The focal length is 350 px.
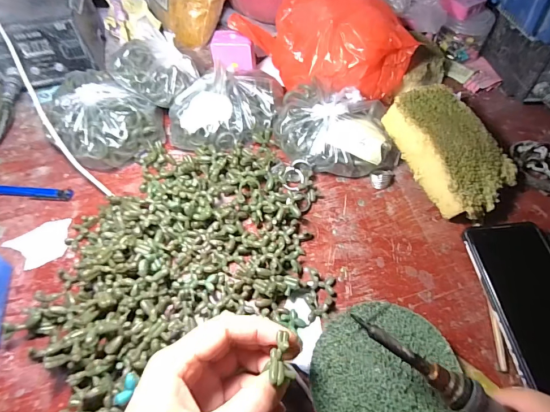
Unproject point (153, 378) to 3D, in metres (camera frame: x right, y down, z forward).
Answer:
(-0.066, 0.095, 0.204)

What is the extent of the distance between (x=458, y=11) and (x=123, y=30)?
476 millimetres

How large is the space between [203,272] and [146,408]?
0.124 m

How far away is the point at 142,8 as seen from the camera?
49.8 cm

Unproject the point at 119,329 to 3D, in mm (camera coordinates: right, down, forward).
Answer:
(-115, 91, 273)

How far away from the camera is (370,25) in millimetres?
377

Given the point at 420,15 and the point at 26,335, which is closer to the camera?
the point at 26,335

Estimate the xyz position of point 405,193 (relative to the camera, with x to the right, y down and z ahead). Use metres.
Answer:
(0.144, -0.014, 0.369)

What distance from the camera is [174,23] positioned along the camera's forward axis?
1.637 ft

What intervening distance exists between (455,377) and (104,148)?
36.4 centimetres

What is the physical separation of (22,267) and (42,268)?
0.68 inches

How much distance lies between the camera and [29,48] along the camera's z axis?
430 millimetres

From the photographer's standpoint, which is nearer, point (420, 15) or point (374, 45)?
point (374, 45)

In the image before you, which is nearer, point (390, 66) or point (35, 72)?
point (390, 66)

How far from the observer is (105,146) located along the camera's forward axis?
1.200ft

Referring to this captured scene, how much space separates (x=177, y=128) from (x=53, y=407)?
0.870ft

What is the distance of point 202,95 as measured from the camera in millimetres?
382

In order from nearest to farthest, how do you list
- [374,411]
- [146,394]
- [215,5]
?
1. [146,394]
2. [374,411]
3. [215,5]

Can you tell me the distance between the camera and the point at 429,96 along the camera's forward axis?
35.5 cm

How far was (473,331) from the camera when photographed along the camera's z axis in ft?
0.953

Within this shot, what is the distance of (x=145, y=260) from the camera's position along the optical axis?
29.7 centimetres

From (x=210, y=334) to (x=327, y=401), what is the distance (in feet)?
0.325

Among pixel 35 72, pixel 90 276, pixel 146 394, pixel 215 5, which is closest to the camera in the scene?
pixel 146 394
